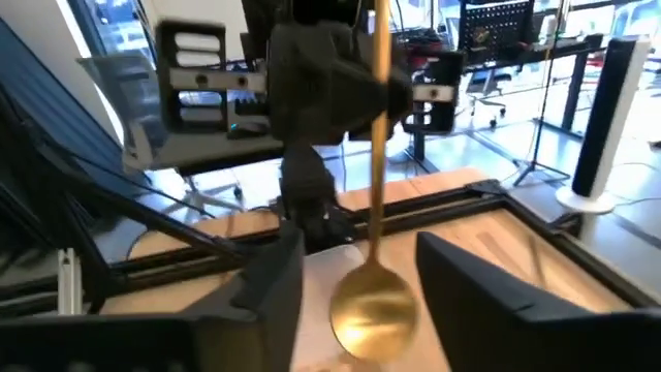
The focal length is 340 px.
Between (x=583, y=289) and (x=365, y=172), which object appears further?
(x=365, y=172)

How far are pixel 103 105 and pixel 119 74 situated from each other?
4.019ft

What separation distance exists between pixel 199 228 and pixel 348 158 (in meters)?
2.345

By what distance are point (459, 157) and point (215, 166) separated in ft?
7.548

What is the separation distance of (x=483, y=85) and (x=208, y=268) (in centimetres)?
332.9

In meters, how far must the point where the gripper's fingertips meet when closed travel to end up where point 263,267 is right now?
0.043

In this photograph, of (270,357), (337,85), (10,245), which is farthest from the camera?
(10,245)

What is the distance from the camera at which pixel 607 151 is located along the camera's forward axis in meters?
1.840

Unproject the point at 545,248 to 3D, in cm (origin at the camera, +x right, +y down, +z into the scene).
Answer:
(33.4, 10.1, 53.1)

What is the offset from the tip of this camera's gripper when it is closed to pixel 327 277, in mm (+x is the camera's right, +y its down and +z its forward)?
(-24, 120, 394)

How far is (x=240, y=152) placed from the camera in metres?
0.915

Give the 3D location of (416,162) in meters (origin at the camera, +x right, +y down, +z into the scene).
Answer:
(0.660, -0.188, 2.774)

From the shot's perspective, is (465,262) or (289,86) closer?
(465,262)

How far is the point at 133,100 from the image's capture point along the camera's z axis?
1947 mm

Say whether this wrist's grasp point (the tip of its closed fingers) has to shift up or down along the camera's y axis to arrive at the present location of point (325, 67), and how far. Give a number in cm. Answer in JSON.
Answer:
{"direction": "up", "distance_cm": 7.2}

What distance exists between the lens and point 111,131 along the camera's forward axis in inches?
111.32

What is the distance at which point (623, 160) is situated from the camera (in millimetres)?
2409

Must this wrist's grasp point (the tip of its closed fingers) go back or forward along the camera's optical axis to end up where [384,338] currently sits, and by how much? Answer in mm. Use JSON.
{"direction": "forward", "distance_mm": 28}

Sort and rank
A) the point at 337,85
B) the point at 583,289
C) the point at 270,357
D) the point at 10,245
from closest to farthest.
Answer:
1. the point at 270,357
2. the point at 337,85
3. the point at 583,289
4. the point at 10,245

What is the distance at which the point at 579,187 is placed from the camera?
2.009 meters

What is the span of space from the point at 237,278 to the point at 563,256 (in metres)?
0.583

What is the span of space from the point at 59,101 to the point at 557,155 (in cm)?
379.1

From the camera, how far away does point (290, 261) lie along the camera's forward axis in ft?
0.261

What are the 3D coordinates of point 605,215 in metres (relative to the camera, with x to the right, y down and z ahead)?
(1.547, 0.173, 1.907)

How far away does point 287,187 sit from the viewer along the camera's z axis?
0.525 metres

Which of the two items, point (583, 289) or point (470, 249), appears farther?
point (470, 249)

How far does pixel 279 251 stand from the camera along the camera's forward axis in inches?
3.37
